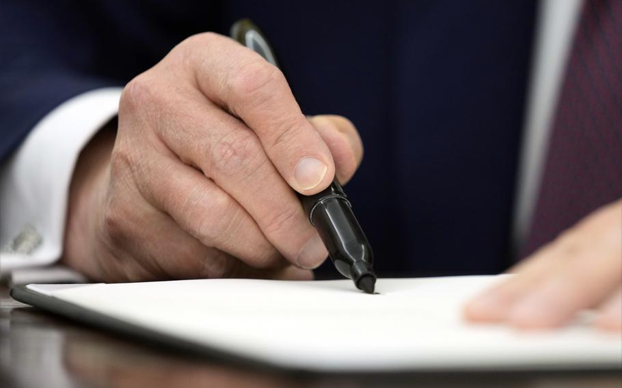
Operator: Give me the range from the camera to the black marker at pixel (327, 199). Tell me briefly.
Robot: The black marker at pixel (327, 199) has a depth from the camera of 402 millimeters.
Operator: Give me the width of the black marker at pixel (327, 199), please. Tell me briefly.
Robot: The estimated width of the black marker at pixel (327, 199) is 15 millimeters.
